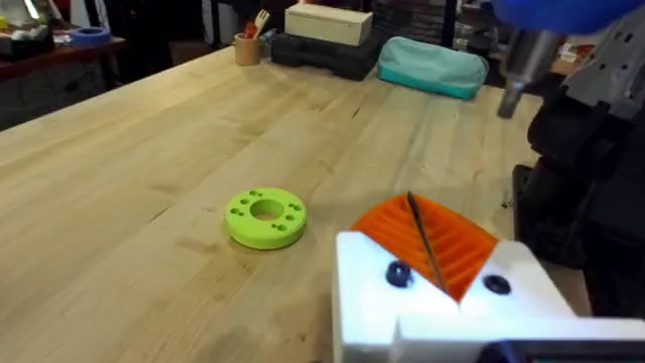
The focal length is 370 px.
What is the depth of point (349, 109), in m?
0.77
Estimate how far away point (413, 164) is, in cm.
60.6
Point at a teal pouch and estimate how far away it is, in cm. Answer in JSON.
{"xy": [433, 66], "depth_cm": 88.0}
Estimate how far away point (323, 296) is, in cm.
37.7
